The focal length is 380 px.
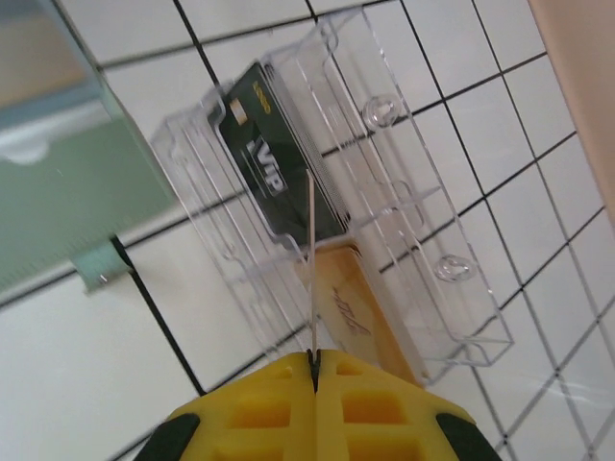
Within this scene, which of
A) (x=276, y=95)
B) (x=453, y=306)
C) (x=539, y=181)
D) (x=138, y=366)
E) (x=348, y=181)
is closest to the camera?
(x=276, y=95)

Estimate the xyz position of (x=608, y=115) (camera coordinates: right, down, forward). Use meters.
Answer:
(0.348, -0.137, 0.434)

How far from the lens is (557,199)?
0.414 m

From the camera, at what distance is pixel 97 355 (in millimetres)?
202

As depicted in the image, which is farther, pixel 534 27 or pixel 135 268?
pixel 534 27

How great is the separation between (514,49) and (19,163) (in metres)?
0.455

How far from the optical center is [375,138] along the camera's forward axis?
0.304 meters

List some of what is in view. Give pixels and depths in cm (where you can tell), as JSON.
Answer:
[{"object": "clear plastic box", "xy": [413, 241]}, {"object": "tan card", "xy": [351, 307], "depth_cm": 20.6}, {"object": "black VIP card", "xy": [264, 158], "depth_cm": 20.1}]

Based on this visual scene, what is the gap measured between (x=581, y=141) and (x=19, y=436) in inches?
22.76

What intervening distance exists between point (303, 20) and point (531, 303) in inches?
13.25

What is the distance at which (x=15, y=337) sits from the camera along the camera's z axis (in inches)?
7.35

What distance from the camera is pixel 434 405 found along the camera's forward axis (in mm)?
65

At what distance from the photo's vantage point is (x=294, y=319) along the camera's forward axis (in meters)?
0.255

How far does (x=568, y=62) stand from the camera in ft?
1.428

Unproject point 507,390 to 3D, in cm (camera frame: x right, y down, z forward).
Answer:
(18.6, 14.4, 34.8)

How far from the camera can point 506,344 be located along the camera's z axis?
1.159ft

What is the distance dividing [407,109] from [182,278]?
23.0 centimetres

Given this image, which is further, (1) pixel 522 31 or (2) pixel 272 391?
(1) pixel 522 31
